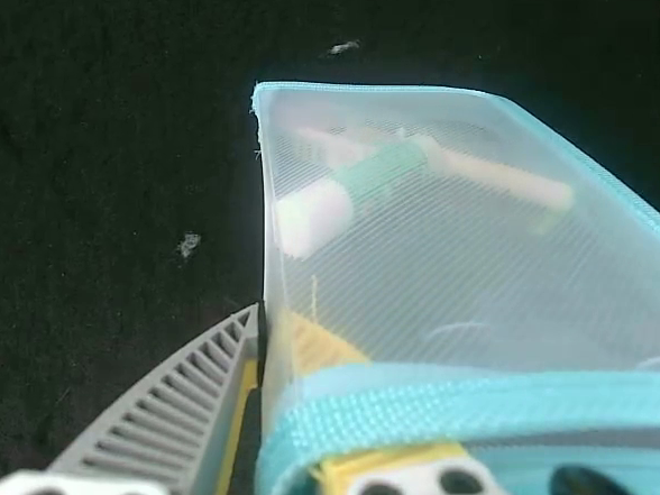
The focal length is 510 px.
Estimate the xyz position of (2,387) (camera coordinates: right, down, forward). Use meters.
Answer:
(-0.176, 0.076, 0.272)

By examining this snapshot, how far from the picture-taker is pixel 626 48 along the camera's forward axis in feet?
0.981

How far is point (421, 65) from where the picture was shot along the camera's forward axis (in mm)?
291

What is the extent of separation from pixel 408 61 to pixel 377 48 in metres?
0.019

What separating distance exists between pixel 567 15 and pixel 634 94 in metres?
0.061

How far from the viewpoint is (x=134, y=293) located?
275 millimetres

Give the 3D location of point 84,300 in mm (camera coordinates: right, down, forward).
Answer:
(-134, 29, 277)

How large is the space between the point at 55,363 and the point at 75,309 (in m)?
0.030

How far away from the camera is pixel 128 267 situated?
0.278 m

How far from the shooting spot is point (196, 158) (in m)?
0.282

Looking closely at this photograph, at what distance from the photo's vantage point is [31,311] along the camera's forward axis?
27.7 centimetres

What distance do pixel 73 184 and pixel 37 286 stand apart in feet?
0.195

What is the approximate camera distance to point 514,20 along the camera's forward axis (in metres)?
0.302

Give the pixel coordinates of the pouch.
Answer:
(441, 274)

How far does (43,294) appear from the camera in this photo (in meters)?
0.278
